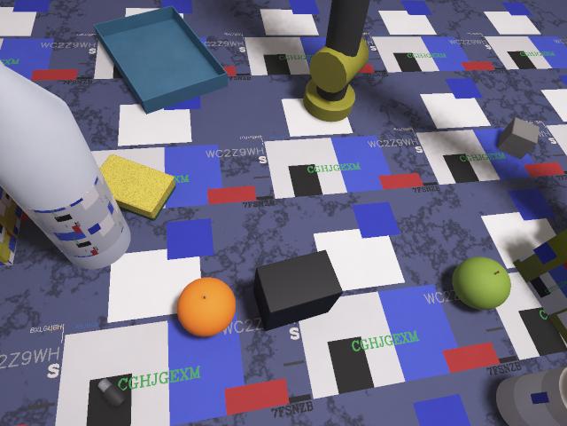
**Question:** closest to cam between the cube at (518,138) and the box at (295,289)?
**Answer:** box

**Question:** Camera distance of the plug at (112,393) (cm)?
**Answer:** 42.2

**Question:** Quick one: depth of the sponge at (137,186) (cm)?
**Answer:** 55.2

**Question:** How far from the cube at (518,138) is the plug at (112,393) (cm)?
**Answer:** 75.3

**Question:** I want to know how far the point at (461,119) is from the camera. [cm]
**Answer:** 75.0

